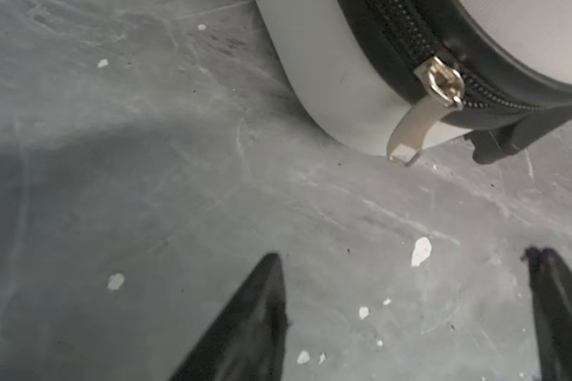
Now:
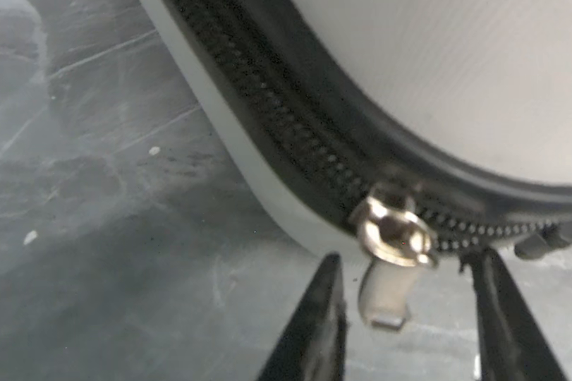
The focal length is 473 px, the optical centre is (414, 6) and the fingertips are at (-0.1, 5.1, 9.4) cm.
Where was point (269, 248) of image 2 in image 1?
[281, 124]
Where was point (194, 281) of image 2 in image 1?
[222, 130]
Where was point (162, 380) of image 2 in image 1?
[193, 192]
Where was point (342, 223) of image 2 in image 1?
[405, 74]
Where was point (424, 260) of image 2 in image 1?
[457, 101]
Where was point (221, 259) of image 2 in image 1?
[244, 121]
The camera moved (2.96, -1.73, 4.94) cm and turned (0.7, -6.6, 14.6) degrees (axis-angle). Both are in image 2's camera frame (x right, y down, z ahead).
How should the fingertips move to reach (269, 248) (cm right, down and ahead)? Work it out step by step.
Match in image 1: (281, 124)
Lens distortion: small
Without the rotation = (281, 124) rotated by (-0.7, 6.6, -14.6) degrees = (371, 150)
Parallax in x = 371 - 269 = 102 px
Pixels from centre = 371 - 414 = -43 px
Depth = (focal length * move right - pixels from centre * move ahead) / parallax = (473 * 2.96 - (-43) * 4.94) / 102 = (1400.08 - (-212.42)) / 102 = 1612.5 / 102 = 15.8 cm
Right of the camera ~ -4.8 cm
Down from the camera ~ 7.6 cm
From the fingertips = (right, down, depth) - fingertips = (-4.8, 7.6, 15.8) - (-0.1, 5.1, 9.4) = (-4.7, 2.5, 6.4) cm
Between the fingers? no
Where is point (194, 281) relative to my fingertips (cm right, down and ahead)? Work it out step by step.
Match in image 1: (222, 130)
Lens distortion: small
Without the rotation = (222, 130) rotated by (-0.7, 6.6, -14.6) degrees = (318, 168)
Parallax in x = 318 - 194 = 124 px
Pixels from centre = 318 - 414 = -96 px
Depth = (focal length * move right - pixels from centre * move ahead) / parallax = (473 * 2.96 - (-96) * 4.94) / 124 = (1400.08 - (-474.24)) / 124 = 1874.32 / 124 = 15.1 cm
Right of the camera ~ -7.0 cm
Down from the camera ~ 8.2 cm
From the fingertips = (right, down, depth) - fingertips = (-7.0, 8.2, 15.1) - (-0.1, 5.1, 9.4) = (-6.9, 3.1, 5.7) cm
Between the fingers? no
